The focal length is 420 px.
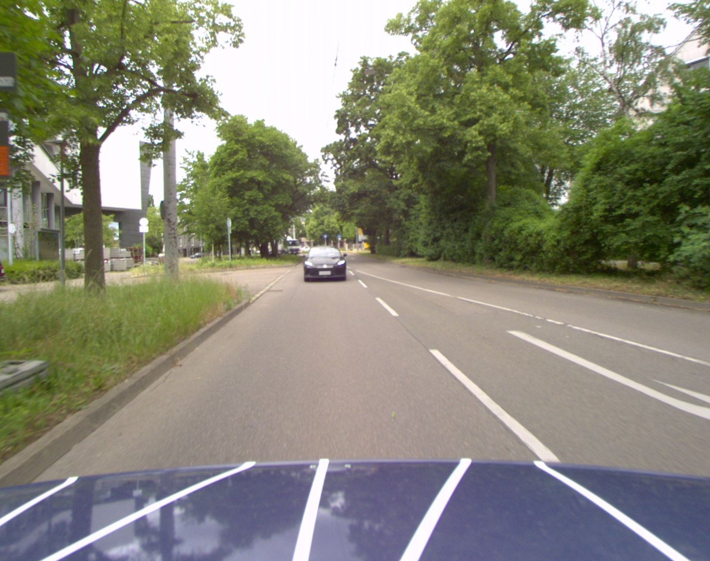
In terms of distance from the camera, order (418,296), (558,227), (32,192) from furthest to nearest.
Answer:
1. (32,192)
2. (558,227)
3. (418,296)

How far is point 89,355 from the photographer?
4.96 m

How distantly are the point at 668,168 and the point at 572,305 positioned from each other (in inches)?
161

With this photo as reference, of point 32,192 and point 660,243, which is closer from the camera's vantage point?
point 660,243

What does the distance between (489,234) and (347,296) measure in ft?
27.6

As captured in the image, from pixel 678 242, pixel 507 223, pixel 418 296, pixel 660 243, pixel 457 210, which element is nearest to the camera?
pixel 678 242

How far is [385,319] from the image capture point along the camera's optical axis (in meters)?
9.41

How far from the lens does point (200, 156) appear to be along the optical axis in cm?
3901

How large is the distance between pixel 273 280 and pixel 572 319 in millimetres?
13118

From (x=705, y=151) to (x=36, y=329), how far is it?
13076 mm

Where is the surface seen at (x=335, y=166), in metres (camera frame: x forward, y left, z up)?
(34.39, 1.75, 9.51)

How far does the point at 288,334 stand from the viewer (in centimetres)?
790

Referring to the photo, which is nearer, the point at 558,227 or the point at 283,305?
the point at 283,305

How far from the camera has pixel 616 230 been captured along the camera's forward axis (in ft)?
40.6

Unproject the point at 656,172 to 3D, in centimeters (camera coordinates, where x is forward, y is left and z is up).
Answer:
(1096, -752, 272)

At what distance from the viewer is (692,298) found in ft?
32.8

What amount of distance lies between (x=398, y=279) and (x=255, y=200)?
1759 cm

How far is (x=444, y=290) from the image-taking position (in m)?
14.9

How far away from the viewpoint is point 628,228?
1147 centimetres

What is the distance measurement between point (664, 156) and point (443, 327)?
285 inches

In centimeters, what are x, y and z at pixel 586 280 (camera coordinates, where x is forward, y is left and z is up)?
(1421, -743, 5)

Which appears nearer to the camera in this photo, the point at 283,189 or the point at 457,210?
the point at 457,210

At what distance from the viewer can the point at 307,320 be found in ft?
32.0
